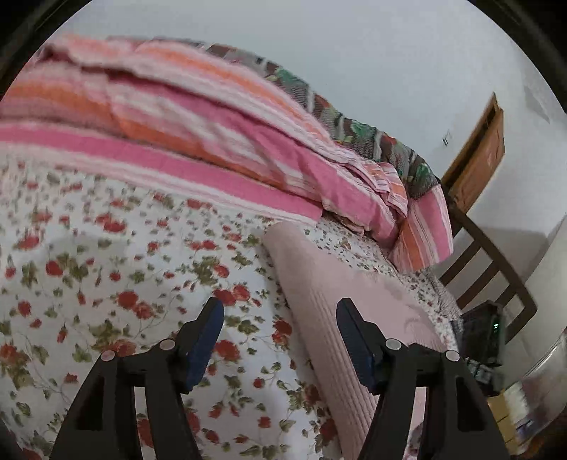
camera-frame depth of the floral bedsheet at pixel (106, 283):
13.6 centimetres
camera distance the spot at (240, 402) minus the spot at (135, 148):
-15.7 centimetres
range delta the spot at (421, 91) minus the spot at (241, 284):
44.3 centimetres
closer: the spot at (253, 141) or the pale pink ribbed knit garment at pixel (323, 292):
The pale pink ribbed knit garment at pixel (323, 292)
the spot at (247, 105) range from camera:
31.5 centimetres
